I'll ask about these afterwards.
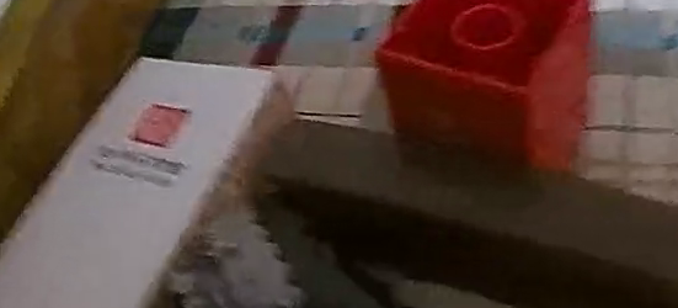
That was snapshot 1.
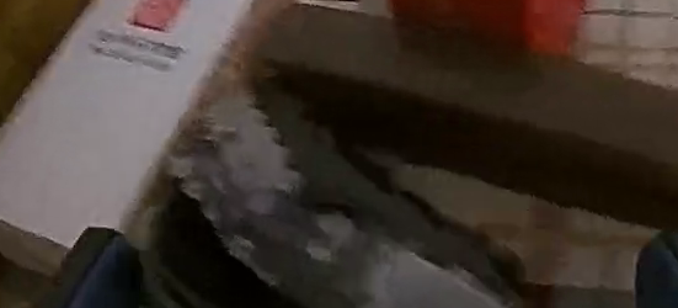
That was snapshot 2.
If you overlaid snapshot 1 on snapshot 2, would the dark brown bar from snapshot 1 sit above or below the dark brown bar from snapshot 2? Below
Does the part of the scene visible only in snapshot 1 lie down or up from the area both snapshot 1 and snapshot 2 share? Up
